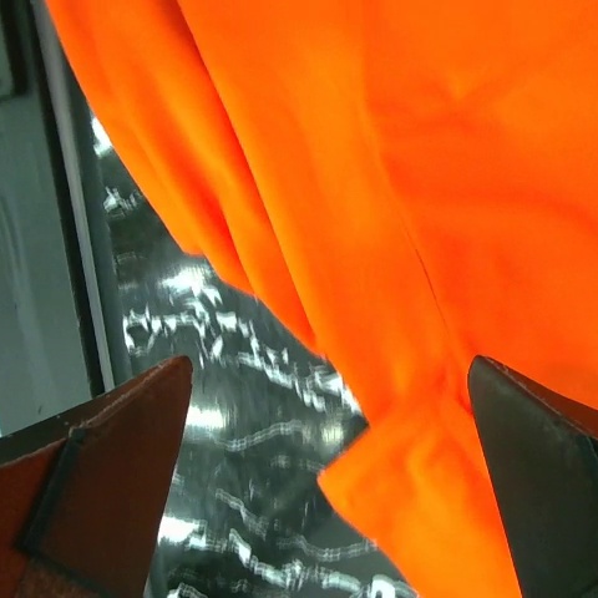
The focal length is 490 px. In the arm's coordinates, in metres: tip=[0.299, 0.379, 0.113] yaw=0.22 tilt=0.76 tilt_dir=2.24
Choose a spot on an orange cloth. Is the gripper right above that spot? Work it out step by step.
Orange cloth: pixel (441, 183)
Going straight down, the gripper lands at: (396, 315)
Offset right in the picture: about 0.019 m
Offset up in the picture: about 0.056 m
Picture right, in the arm's axes = (cos(yaw), sin(yaw)) = (cos(0.22), sin(0.22)) = (0.976, 0.218)
Picture up, in the arm's axes = (-sin(yaw), cos(yaw)) = (-0.218, 0.976)
Move = offset right * picture right + offset up * picture up = 0.019 * (0.976, 0.218) + 0.056 * (-0.218, 0.976) = (0.006, 0.059) m
New position = tip + move = (0.299, 0.379) + (0.006, 0.059) = (0.305, 0.438) m
Length of the move = sqrt(0.006^2 + 0.059^2) = 0.059 m
Lined up (within 0.02 m)? 0.059 >= 0.02, so no
